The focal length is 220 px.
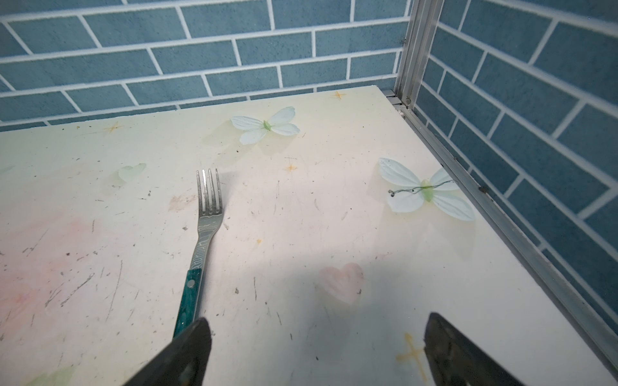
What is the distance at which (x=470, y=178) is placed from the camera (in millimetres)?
316

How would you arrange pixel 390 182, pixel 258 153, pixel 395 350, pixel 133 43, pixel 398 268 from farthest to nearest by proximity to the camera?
pixel 133 43, pixel 258 153, pixel 390 182, pixel 398 268, pixel 395 350

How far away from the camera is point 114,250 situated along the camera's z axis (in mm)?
212

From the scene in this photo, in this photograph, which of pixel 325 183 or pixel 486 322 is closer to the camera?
pixel 486 322

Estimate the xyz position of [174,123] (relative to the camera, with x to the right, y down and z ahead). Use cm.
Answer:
(-22.9, -12.0, 35.7)

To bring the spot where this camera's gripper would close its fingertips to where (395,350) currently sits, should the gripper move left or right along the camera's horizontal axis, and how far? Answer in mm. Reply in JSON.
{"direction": "right", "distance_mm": 58}

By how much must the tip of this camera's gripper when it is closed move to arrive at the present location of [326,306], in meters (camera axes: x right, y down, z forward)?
(0.010, 0.027, 0.079)

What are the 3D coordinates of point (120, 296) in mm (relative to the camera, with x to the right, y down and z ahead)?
(-164, 74, 183)

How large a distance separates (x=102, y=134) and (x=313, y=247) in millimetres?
389

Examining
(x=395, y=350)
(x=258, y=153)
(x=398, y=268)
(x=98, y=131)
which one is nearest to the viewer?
(x=395, y=350)

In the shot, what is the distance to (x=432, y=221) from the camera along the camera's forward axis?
21.9cm

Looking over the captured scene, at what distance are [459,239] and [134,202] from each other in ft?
1.142

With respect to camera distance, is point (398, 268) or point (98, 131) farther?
point (98, 131)

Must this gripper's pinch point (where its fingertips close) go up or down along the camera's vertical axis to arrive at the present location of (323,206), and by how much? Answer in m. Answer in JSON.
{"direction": "up", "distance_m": 0.046}

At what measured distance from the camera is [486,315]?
16.4cm

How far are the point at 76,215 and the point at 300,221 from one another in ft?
0.827

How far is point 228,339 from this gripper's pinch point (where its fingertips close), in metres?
0.101

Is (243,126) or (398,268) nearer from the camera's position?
(398,268)

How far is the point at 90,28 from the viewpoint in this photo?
30.4 cm

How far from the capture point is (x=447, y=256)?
0.641 ft

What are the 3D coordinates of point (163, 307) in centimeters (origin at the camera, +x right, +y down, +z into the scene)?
(-12.3, 8.0, 17.7)

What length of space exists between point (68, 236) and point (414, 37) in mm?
536

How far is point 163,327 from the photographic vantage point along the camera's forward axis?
0.167 meters

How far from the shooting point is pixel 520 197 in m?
0.258

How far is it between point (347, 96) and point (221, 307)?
0.363 m

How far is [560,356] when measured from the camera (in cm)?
14.7

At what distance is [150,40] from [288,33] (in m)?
0.204
